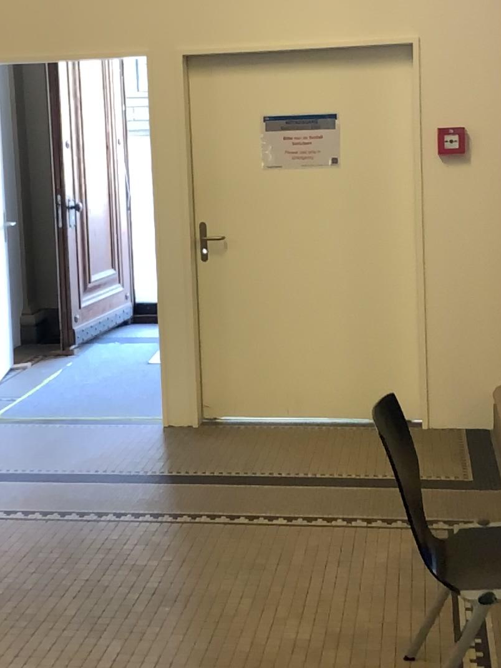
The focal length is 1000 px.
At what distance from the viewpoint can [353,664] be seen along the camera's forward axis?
3043mm

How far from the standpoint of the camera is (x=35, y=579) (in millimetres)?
3676

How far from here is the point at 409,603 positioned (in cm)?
341

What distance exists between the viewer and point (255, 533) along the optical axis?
158 inches

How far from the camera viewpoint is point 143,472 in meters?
4.73

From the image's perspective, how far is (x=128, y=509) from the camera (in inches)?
169

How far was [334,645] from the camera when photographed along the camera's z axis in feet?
10.3

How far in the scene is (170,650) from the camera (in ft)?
10.4
